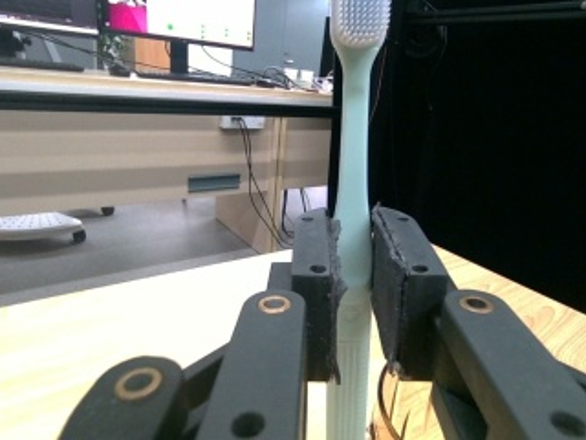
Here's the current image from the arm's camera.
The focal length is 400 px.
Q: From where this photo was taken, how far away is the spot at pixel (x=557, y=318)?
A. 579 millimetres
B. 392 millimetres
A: B
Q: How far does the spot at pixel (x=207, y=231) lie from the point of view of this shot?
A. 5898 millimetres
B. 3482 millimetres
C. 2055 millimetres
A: C
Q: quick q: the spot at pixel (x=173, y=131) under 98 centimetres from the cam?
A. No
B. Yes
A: A
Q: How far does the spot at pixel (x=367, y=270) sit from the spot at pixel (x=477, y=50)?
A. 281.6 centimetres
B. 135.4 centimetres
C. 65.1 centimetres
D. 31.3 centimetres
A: B
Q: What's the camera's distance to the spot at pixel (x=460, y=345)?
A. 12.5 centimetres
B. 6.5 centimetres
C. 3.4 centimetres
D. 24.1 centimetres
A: B
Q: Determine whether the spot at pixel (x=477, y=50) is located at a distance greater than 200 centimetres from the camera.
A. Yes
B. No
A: B
